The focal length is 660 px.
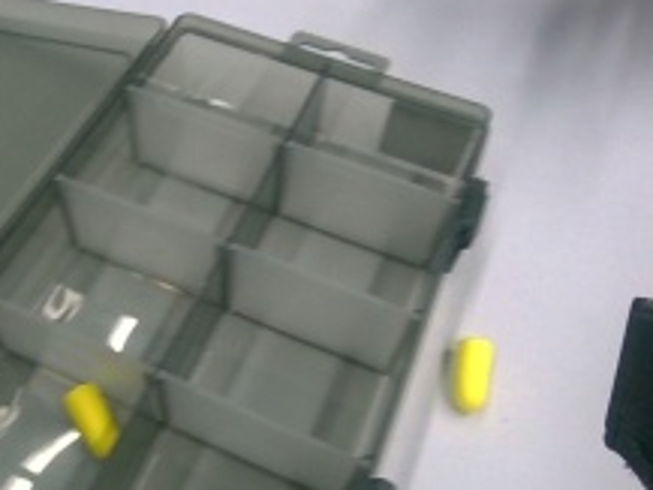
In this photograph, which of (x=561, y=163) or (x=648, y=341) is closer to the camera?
(x=648, y=341)

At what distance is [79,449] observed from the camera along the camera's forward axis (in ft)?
0.654

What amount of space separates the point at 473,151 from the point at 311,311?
87 mm

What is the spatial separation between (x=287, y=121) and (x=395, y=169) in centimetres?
5.1

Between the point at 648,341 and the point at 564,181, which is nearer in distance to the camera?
the point at 648,341

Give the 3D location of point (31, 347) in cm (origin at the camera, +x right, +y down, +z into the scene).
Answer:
(-9.5, 3.3, 19.9)

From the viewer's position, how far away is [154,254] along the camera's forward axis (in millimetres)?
225

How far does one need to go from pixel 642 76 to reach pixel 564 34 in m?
0.043

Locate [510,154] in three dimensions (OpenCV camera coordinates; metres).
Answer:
(0.079, -0.039, 0.305)

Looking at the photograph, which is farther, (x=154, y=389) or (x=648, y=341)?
(x=154, y=389)

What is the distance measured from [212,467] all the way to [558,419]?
121 mm

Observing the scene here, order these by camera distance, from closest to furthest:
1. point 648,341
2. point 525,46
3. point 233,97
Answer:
point 648,341, point 233,97, point 525,46

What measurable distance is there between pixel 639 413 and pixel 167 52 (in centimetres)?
22.6

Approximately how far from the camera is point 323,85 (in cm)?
25.9

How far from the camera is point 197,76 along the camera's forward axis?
0.286m

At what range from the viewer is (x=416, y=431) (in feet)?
0.738

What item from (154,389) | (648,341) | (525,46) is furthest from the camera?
(525,46)

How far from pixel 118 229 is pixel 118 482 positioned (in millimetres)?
85

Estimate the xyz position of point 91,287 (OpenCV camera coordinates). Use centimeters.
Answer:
(-8.7, 1.6, 23.3)

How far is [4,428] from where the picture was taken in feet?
0.652

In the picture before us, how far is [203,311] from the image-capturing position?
0.208 metres

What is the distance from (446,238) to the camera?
0.744 ft

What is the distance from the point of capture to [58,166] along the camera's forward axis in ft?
0.708
